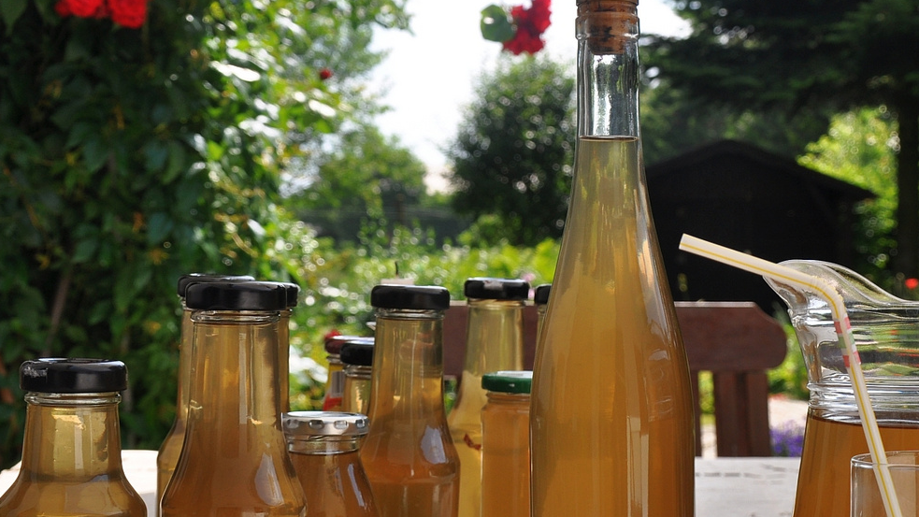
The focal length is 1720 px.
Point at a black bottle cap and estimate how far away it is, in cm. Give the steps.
Position in the image: (72, 376)
Edge pixels: (20, 376), (125, 377)
Apparent size = √((125 - 20)² + (377 - 376)²) = 105 px
True size ≈ 4.3 cm
Distance from the camera = focal length × true size / apparent size = 1720 × 4.3 / 105 = 70.4 cm
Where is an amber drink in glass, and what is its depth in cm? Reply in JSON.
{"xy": [613, 382], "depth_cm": 78.4}
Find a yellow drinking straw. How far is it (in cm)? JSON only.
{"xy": [875, 459], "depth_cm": 65.7}
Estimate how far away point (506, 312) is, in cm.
98.8
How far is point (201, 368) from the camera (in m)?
0.746
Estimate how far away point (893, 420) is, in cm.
74.3
